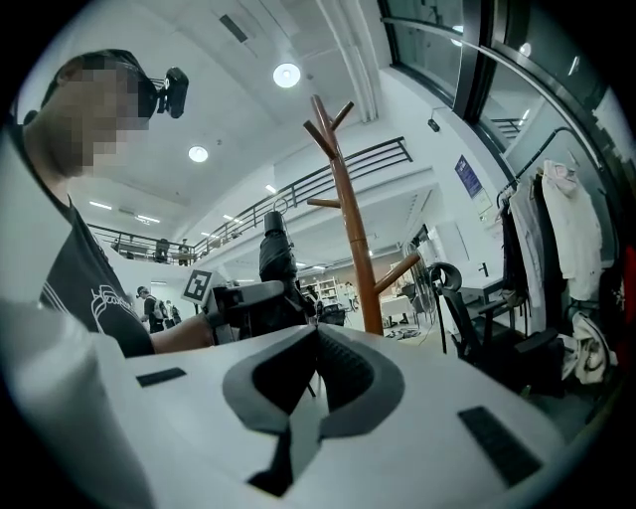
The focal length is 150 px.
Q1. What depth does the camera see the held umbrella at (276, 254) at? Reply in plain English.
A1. 24.9 centimeters, roughly.

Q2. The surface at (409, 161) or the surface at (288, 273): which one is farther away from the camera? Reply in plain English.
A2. The surface at (409, 161) lies farther out.

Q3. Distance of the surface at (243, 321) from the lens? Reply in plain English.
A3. Close to 21.9 centimeters.

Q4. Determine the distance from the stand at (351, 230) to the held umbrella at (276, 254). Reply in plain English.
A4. roughly 13.7 centimeters

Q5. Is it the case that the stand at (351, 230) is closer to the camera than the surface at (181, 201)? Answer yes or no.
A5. yes

